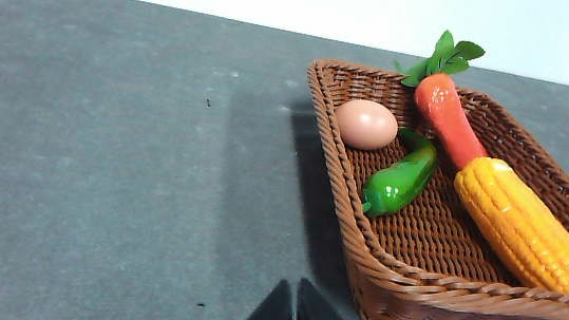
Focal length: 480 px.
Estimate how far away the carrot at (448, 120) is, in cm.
41.1
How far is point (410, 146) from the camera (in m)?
0.446
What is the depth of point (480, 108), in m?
0.476
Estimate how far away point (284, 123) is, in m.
0.469
